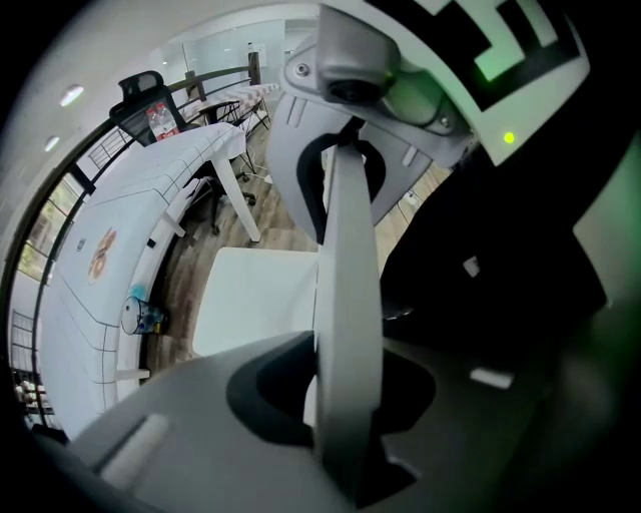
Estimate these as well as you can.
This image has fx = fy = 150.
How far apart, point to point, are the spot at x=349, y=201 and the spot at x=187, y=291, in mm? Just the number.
1222
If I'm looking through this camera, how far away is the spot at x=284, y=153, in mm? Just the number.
93
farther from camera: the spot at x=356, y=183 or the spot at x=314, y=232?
spot at x=314, y=232
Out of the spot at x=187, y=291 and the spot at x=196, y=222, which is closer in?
spot at x=187, y=291
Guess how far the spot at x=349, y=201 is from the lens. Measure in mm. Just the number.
76
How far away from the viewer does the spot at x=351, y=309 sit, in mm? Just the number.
45
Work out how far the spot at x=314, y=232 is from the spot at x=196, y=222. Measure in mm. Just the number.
1412
